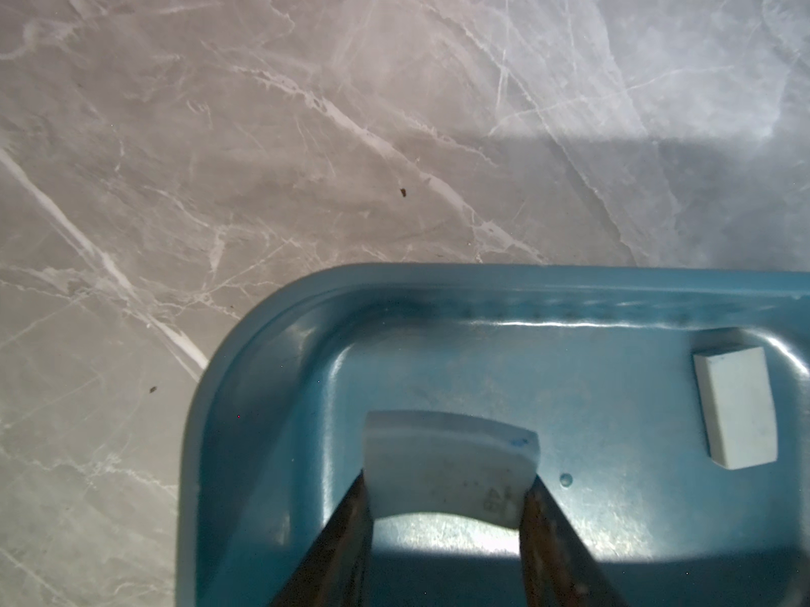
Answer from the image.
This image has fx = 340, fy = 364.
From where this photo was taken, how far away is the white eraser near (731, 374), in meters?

Close to 0.140 m.

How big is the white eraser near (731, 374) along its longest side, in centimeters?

4.5 cm or so.

